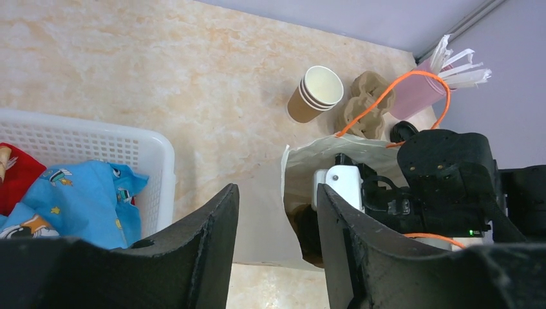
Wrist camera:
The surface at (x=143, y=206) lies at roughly 42.5 centimetres from the camera.
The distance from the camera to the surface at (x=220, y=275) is 10.0 centimetres.
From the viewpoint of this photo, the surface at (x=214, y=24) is 64.8 centimetres away.
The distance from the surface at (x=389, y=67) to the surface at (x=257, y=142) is 55.1 centimetres.
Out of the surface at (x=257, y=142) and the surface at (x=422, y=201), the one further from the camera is the surface at (x=257, y=142).
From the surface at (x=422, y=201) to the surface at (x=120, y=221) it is 39.2 centimetres.
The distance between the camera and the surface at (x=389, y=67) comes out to 87.1 centimetres.
